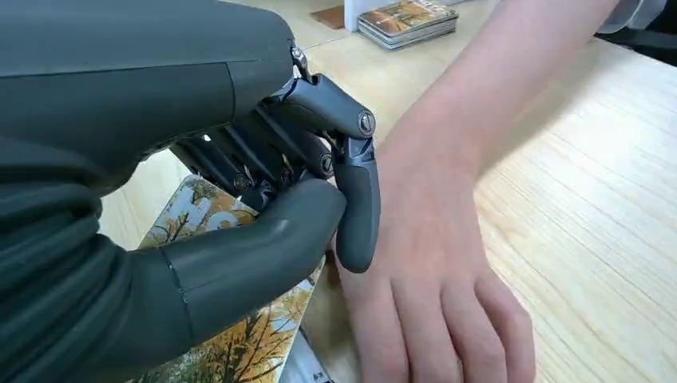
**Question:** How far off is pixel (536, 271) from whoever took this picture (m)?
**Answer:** 0.169 m

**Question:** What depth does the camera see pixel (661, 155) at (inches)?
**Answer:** 8.9 in

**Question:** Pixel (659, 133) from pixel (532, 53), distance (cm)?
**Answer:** 12.3 cm

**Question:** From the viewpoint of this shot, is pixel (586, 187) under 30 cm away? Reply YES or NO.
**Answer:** YES

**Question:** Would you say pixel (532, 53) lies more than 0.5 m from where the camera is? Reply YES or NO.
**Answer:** NO

